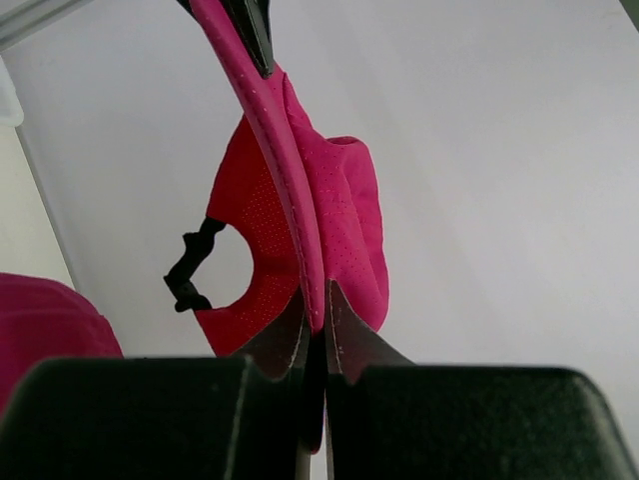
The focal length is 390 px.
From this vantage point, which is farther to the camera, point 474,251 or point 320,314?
point 474,251

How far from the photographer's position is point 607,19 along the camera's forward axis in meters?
0.573

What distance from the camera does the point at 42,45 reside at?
67.4cm

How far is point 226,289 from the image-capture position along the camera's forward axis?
0.596 meters

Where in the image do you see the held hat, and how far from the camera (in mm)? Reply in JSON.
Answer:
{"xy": [339, 220], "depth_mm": 168}

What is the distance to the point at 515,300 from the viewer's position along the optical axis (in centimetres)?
55.8

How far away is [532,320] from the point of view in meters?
0.553

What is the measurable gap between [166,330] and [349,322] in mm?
568

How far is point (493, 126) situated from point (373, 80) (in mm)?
195

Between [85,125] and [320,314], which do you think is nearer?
[320,314]

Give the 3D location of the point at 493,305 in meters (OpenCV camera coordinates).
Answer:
(0.250, 0.087, 0.560)

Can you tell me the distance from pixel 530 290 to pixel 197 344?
0.500m

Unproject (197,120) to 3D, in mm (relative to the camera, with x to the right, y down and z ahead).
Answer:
(-200, -201, 628)

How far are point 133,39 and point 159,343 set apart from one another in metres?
0.508

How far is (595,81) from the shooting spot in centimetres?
56.7

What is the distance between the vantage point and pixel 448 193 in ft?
1.903

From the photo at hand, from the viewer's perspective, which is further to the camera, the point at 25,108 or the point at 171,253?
the point at 25,108

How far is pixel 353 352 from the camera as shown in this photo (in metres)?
0.081
